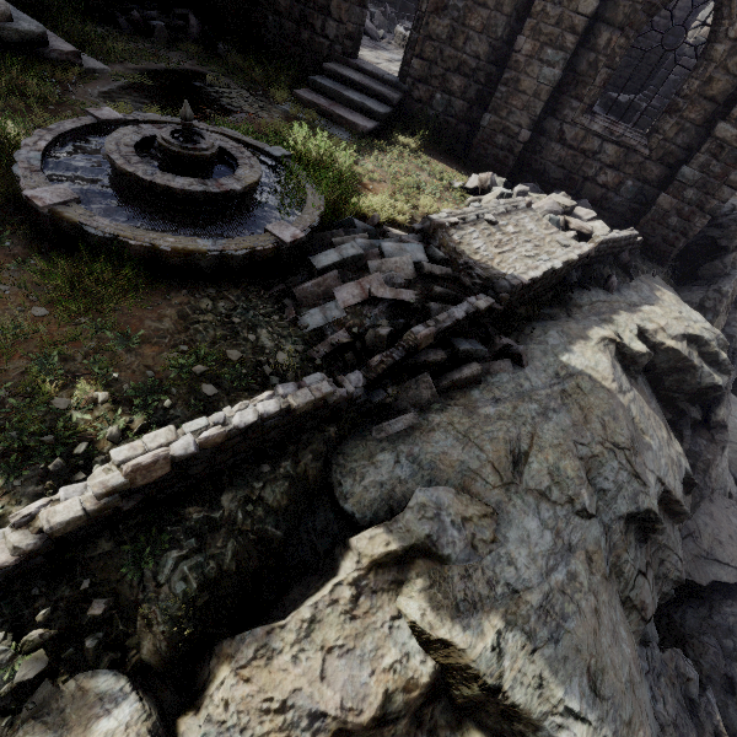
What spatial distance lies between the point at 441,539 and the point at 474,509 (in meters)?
0.49

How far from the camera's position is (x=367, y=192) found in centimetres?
791

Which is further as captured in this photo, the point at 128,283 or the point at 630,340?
the point at 630,340

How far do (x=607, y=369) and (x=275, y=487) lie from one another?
584cm

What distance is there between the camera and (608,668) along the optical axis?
12.5ft

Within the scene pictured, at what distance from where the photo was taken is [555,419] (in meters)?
5.53

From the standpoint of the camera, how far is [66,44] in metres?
8.21

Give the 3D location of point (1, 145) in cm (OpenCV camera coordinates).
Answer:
(-511, -311, 548)

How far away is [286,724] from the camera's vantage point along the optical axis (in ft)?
9.61

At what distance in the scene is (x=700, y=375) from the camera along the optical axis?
881 cm

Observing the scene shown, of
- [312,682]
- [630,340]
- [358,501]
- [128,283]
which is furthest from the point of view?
[630,340]

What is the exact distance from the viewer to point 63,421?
3.48 m

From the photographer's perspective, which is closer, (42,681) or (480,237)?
(42,681)

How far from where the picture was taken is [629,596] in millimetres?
5171

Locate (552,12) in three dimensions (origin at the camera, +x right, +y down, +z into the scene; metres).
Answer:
(4.17, -8.09, 8.97)

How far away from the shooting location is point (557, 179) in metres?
11.1

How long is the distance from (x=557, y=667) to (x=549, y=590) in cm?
62

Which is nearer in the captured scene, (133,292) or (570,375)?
(133,292)

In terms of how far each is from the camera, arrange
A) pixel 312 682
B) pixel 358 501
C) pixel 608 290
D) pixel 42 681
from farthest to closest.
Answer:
pixel 608 290 → pixel 358 501 → pixel 312 682 → pixel 42 681

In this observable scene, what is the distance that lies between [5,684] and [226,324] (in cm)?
347

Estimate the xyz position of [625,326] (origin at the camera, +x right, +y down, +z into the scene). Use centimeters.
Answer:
(523, -86, 799)

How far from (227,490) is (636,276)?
1090cm

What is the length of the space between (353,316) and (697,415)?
9.65 m
